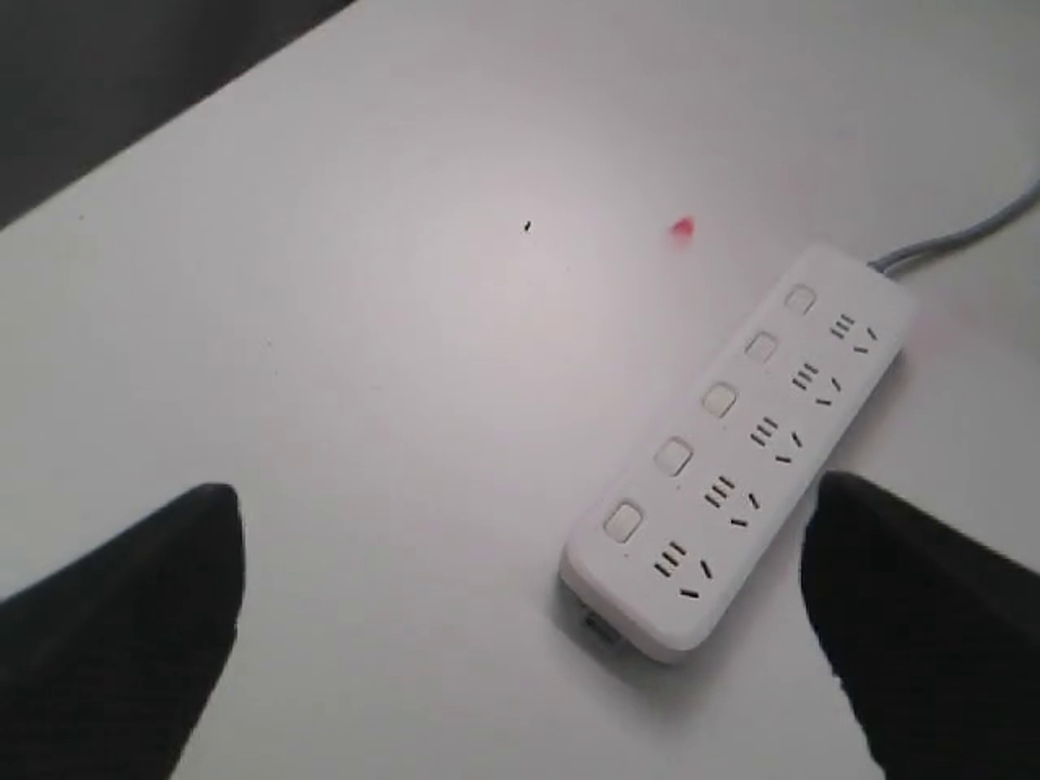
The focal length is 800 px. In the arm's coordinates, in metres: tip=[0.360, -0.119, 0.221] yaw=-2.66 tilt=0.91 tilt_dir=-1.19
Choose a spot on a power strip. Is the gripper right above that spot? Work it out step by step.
Power strip: pixel (662, 553)
Going straight down, the gripper lands at: (438, 742)
Gap right in the picture: about 0.090 m
Gap up in the picture: about 0.071 m
Picture right, in the arm's axes = (cos(yaw), sin(yaw)) = (cos(-2.66), sin(-2.66)) = (-0.886, -0.463)
Picture up, in the arm's axes = (-sin(yaw), cos(yaw)) = (0.463, -0.886)
Move = gap right * picture right + gap up * picture up = 0.090 * (-0.886, -0.463) + 0.071 * (0.463, -0.886) = (-0.047, -0.105) m
Goal = tip + move = (0.360, -0.119) + (-0.047, -0.105) = (0.313, -0.224) m
Length of the move = sqrt((-0.047)^2 + (-0.105)^2) = 0.115 m
Lined up (within 0.02 m)? 0.115 >= 0.02, so no
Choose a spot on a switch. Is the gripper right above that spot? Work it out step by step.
Switch: pixel (626, 519)
Going straight down, the gripper lands at: (438, 742)
Gap right in the picture: about 0.077 m
Gap up in the picture: about 0.086 m
Picture right, in the arm's axes = (cos(yaw), sin(yaw)) = (cos(-2.66), sin(-2.66)) = (-0.886, -0.463)
Picture up, in the arm's axes = (-sin(yaw), cos(yaw)) = (0.463, -0.886)
Move = gap right * picture right + gap up * picture up = 0.077 * (-0.886, -0.463) + 0.086 * (0.463, -0.886) = (-0.028, -0.112) m
Goal = tip + move = (0.360, -0.119) + (-0.028, -0.112) = (0.332, -0.231) m
Length of the move = sqrt((-0.028)^2 + (-0.112)^2) = 0.115 m
Lined up (within 0.02 m)? 0.115 >= 0.02, so no
